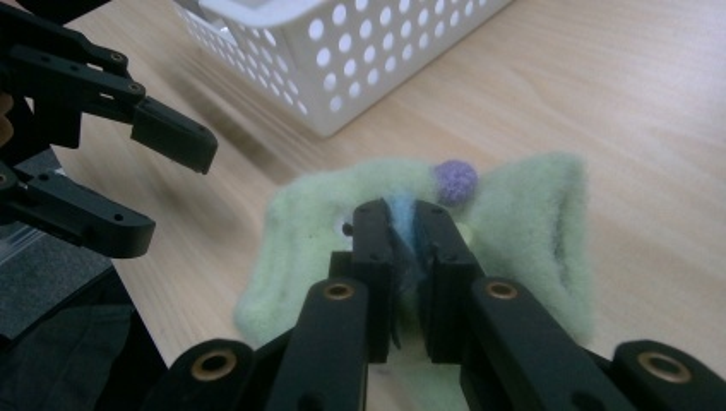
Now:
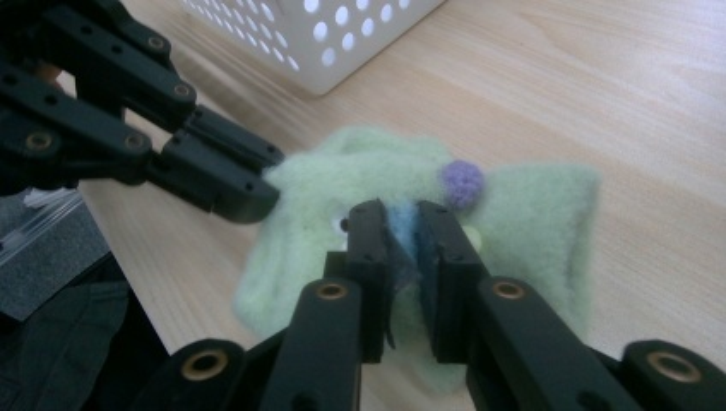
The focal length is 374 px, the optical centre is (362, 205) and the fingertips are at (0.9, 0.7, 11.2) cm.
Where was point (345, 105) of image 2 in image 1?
[349, 147]
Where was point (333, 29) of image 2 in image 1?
[341, 79]
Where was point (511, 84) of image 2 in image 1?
[504, 137]
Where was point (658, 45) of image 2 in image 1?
[635, 107]
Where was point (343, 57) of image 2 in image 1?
[349, 102]
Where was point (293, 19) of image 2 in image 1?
[305, 70]
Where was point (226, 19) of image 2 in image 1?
[239, 61]
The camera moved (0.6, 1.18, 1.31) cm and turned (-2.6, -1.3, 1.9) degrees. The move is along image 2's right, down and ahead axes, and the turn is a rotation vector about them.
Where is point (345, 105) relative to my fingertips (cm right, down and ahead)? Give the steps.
Same point in image 1: (349, 147)
Lens distortion: small
Without the rotation = (349, 147) rotated by (2.6, 1.3, -1.9) degrees = (355, 130)
Disparity in y = 130 - 105 = 25 px
Pixels from centre = 130 - 205 = -75 px
Depth = (focal length * move down - pixels from centre * move ahead) / disparity = (374 * 1.18 - (-75) * 1.31) / 25 = (441.32 - (-98.25)) / 25 = 539.57 / 25 = 21.6 cm
Right of the camera = (x - centre x) * depth / focal length = (345 - 362) * 21.6 / 374 = -1.0 cm
Down from the camera = (y - centre y) * depth / focal length = (105 - 205) * 21.6 / 374 = -5.8 cm
Offset = (right, down, depth) - fingertips = (-1.0, -5.8, 21.6) - (0.9, 0.7, 11.2) = (-1.9, -6.5, 10.4) cm
Between the fingers? no
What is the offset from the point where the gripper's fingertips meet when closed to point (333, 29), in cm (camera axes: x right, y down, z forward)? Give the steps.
Same point in image 1: (341, 79)
Lens distortion: small
Without the rotation = (341, 79) rotated by (2.6, 1.3, -1.9) degrees = (345, 61)
Disparity in y = 61 - 29 = 32 px
Pixels from centre = 61 - 205 = -144 px
Depth = (focal length * move down - pixels from centre * move ahead) / disparity = (374 * 1.18 - (-144) * 1.31) / 32 = (441.32 - (-188.64)) / 32 = 629.96 / 32 = 19.7 cm
Right of the camera = (x - centre x) * depth / focal length = (333 - 362) * 19.7 / 374 = -1.5 cm
Down from the camera = (y - centre y) * depth / focal length = (29 - 205) * 19.7 / 374 = -9.3 cm
Offset = (right, down, depth) - fingertips = (-1.5, -9.3, 19.7) - (0.9, 0.7, 11.2) = (-2.4, -10.0, 8.5) cm
Between the fingers? no
